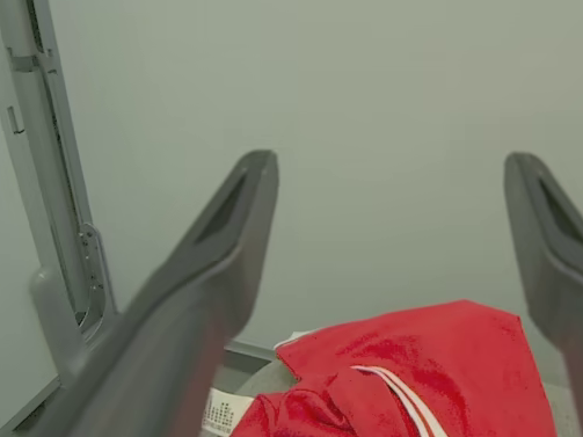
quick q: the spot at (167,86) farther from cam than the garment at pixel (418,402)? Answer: yes
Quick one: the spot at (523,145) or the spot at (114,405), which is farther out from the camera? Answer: spot at (523,145)
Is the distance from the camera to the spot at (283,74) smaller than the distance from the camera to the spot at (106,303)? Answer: yes
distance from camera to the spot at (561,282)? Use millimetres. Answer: 76
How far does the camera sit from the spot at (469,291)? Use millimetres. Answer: 683
